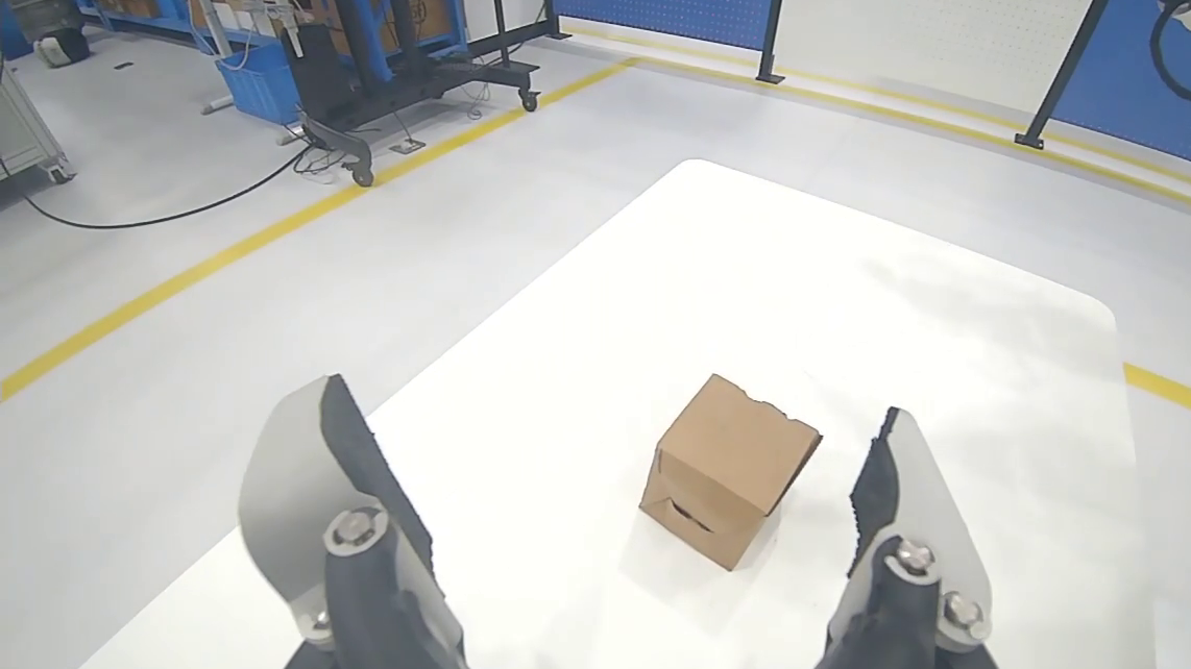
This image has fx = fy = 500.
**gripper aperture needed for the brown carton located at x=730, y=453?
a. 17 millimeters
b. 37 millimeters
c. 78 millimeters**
c

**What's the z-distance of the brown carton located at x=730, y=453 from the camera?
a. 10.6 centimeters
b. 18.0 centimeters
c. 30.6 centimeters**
c

